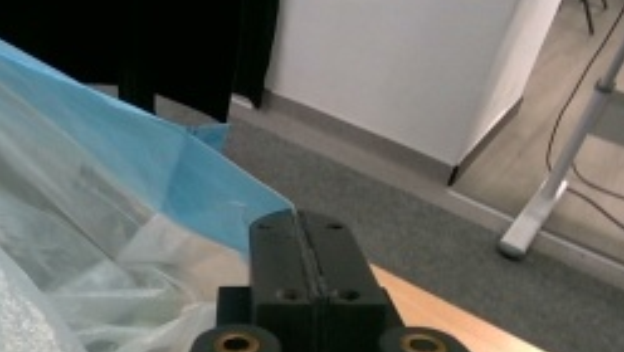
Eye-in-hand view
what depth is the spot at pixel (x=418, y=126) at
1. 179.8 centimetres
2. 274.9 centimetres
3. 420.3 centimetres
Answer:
1
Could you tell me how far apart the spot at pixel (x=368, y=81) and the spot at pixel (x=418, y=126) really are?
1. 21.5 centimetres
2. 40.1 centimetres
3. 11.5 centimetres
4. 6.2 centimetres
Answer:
1
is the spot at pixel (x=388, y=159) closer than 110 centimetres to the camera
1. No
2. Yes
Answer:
1
